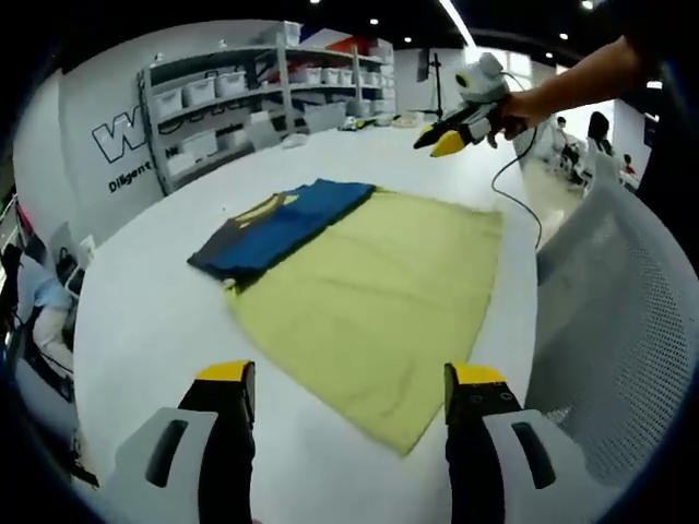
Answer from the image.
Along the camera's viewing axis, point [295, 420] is 13.9 centimeters out.
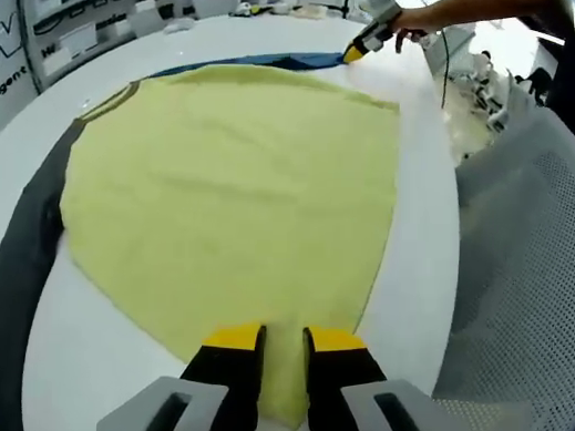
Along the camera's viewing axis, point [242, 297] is 13.0 centimeters out.
